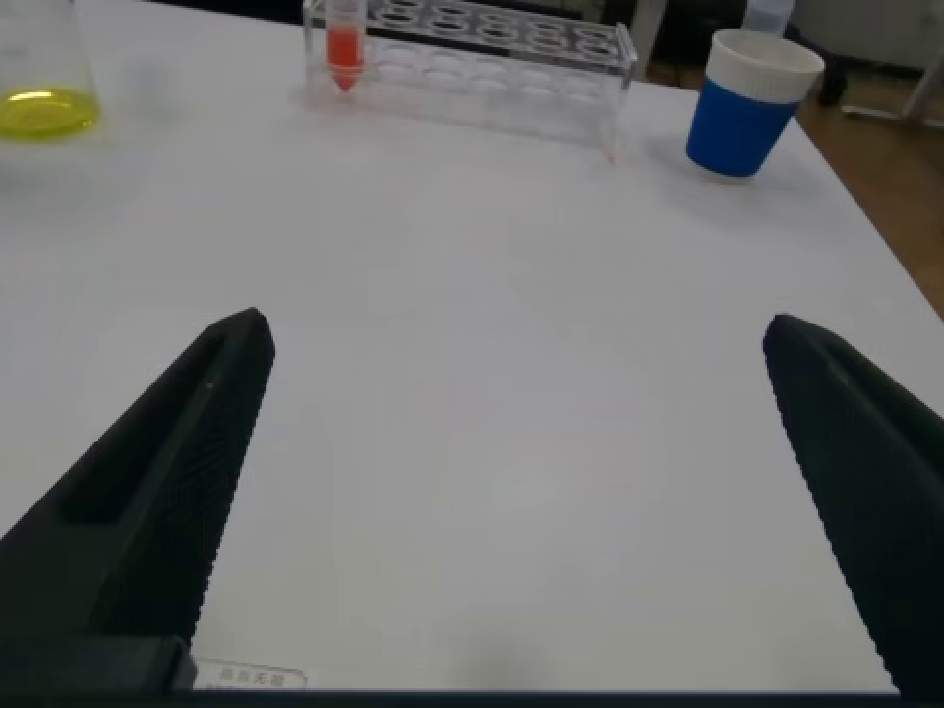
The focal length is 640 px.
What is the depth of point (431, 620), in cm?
22.6
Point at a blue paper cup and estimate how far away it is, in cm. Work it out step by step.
Location: (762, 69)
Edge pixels: (701, 93), (790, 116)
Span in pixels = sqrt((790 - 701)^2 + (116 - 93)^2) = 92 px
Real span: about 6.5 cm
Depth = focal length * real span / span in pixels = 640 * 6.5 / 92 = 45.2 cm
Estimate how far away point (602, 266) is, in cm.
39.4
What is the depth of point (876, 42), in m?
3.103
